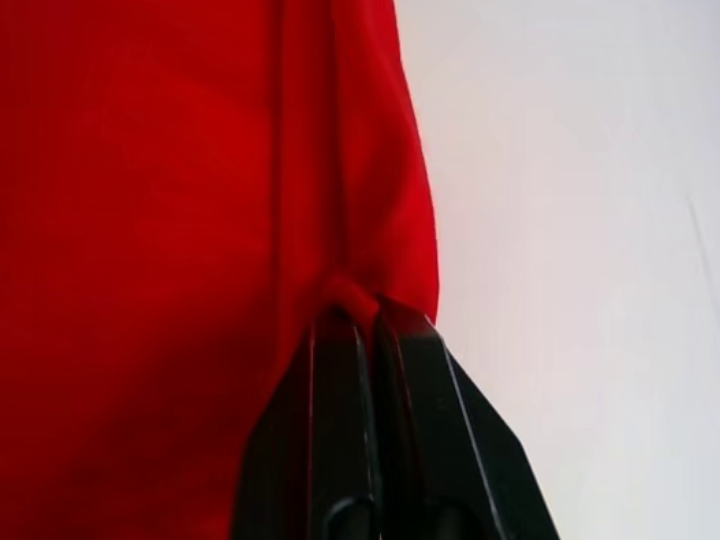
**Question:** I want the depth gap: how far behind the fabric @ (355,291) is the spot at (308,160)? [centimetres] Just the number.
**Answer:** 2.8

**Question:** I want the depth gap: how far behind the spot at (349,417) is the spot at (362,227)? [centimetres] Just the number.
**Answer:** 4.5

**Question:** Give the depth of the spot at (332,55) relative to the camera. [centimetres] Just the number.
**Answer:** 12.9

**Question:** Q: distance between the fabric @ (355,291) and the spot at (332,55)? [centimetres] Just the number.
**Answer:** 6.9

**Question:** Not the pixel distance, the real one: how far is the spot at (362,227) from the spot at (396,111)? [centimetres] Just the number.
**Answer:** 2.9

**Question:** Range to the spot at (396,111)? [centimetres] Just the number.
**Answer:** 11.8

**Question:** Estimate how far from the lens the spot at (403,88) is. [centimetres] Just the number.
**Answer:** 12.3

